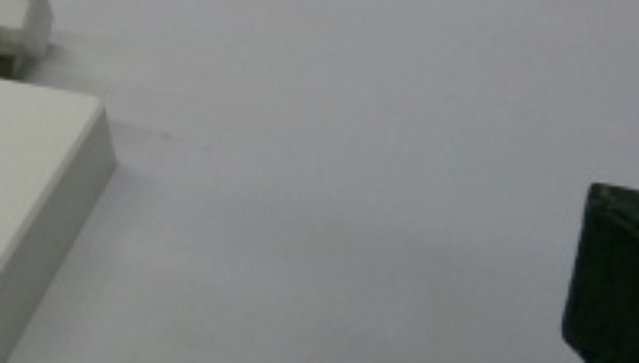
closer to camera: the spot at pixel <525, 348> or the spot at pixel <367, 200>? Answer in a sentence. That's the spot at pixel <525, 348>.
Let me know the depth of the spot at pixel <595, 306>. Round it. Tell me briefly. Estimated at 0.09 meters.
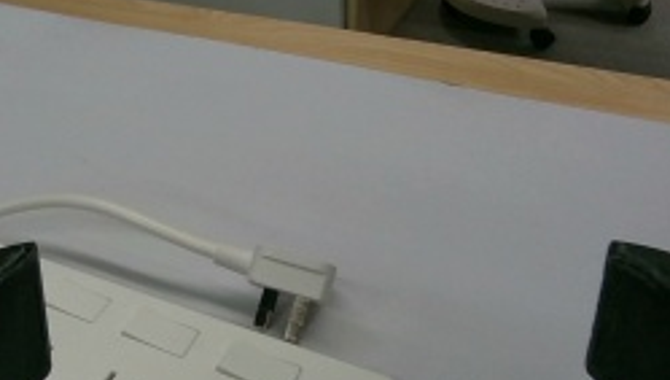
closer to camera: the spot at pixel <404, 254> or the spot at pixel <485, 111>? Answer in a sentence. That's the spot at pixel <404, 254>.
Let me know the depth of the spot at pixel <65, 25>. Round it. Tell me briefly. Estimated at 0.52 meters.
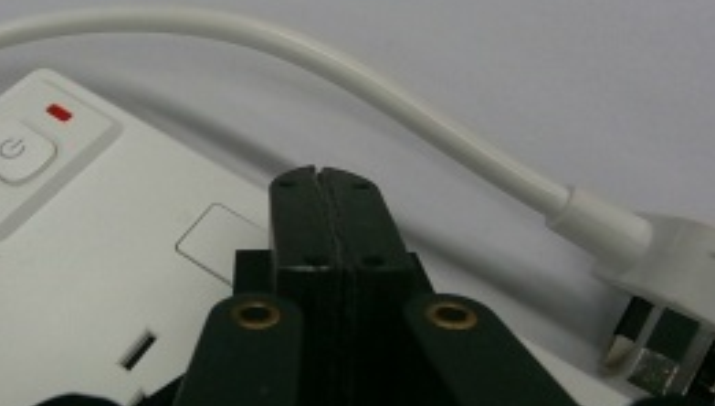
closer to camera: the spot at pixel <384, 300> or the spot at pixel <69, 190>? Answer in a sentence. That's the spot at pixel <384, 300>.
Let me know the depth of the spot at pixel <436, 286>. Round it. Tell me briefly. Estimated at 0.15 meters.
